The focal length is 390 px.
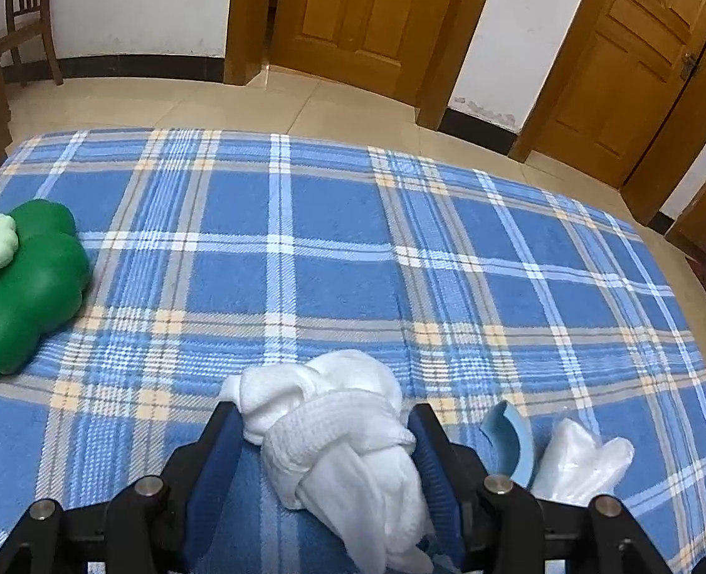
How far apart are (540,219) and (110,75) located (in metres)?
2.067

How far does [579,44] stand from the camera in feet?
3.789

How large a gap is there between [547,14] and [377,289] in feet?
5.252

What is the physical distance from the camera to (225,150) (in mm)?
230

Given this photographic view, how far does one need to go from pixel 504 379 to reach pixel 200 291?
14.3 centimetres

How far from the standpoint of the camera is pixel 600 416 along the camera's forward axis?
0.164 meters

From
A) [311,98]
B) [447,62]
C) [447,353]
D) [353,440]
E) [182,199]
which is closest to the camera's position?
[353,440]

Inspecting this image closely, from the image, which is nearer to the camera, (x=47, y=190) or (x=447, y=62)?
(x=47, y=190)

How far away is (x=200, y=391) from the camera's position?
0.433 ft

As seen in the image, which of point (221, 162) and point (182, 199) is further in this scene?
point (221, 162)

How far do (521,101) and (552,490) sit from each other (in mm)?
1704

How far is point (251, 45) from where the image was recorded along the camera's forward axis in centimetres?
146.3

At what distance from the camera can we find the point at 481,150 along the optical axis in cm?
158.0

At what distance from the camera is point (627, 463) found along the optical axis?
0.113 metres

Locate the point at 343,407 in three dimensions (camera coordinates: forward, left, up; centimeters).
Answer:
(10.5, 0.2, -3.4)

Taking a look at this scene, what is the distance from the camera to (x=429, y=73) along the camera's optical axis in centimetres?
151.1

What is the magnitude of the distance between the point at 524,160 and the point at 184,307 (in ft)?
5.983

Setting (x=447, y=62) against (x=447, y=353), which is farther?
(x=447, y=62)

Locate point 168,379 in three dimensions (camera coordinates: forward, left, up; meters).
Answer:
(0.131, 0.070, -0.034)

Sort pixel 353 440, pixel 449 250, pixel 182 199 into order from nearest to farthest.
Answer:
pixel 353 440
pixel 182 199
pixel 449 250

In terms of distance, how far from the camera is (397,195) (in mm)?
236

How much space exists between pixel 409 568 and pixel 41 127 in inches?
72.31

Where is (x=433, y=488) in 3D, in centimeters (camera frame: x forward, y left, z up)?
(8.8, -2.1, -5.1)
